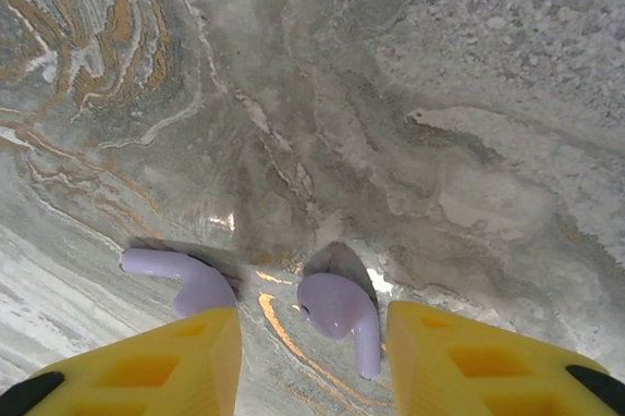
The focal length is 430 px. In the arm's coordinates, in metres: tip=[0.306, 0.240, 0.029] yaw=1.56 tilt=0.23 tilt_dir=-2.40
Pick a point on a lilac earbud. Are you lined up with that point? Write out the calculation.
Lilac earbud: pixel (334, 304)
Where the gripper would land: (319, 297)
Error right in the image ≈ 0.004 m
Error up in the image ≈ -0.002 m
Image right, in the arm's axes = (cos(yaw), sin(yaw)) = (cos(1.56), sin(1.56)) = (0.011, 1.000)
Image up, in the arm's axes = (-sin(yaw), cos(yaw)) = (-1.000, 0.011)
Move = error right × image right + error up × image up = 0.004 × (0.011, 1.000) + (-0.002) × (-1.000, 0.011) = (0.002, 0.004) m
Goal = tip + move = (0.306, 0.240) + (0.002, 0.004) = (0.308, 0.244) m
Length of the move = √(0.002² + 0.004²) = 0.004 m
Lined up (within 0.02 m)? 0.004 < 0.02, so yes
